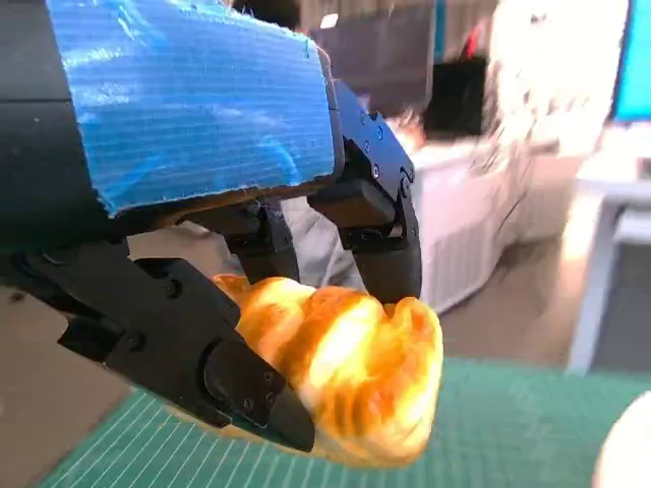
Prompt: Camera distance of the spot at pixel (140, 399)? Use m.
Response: About 0.269 m

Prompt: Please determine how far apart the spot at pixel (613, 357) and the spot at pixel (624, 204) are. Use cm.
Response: About 36.6 cm

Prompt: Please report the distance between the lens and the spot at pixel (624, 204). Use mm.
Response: About 806 mm

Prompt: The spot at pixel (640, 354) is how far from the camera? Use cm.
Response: About 89.1 cm

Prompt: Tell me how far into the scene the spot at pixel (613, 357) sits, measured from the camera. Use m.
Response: About 0.918 m

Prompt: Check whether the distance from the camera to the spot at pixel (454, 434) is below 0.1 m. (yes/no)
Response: No

